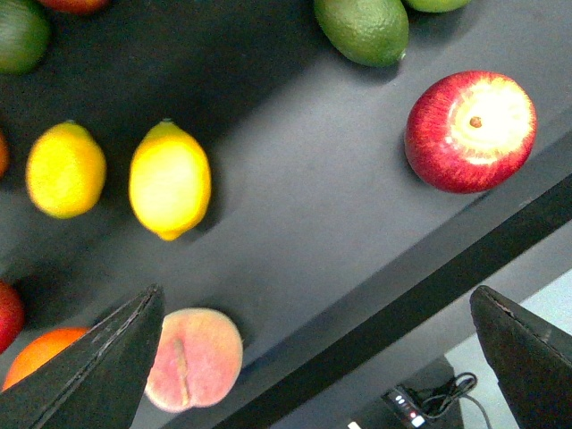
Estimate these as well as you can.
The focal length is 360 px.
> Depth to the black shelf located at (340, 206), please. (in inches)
12.2
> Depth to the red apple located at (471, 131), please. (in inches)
8.6
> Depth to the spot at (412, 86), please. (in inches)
11.7
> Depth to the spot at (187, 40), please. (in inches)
12.9
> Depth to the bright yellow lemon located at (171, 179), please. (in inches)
10.9
